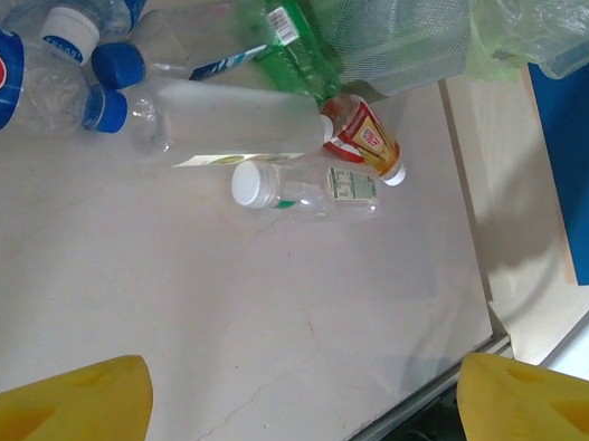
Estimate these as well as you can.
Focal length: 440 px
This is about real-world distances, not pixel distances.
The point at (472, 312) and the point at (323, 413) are 15 inches apart.
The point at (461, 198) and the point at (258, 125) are 20 inches apart.
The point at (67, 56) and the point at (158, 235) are 5 inches apart.
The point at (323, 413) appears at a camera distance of 17 inches.
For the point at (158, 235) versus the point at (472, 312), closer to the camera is the point at (158, 235).
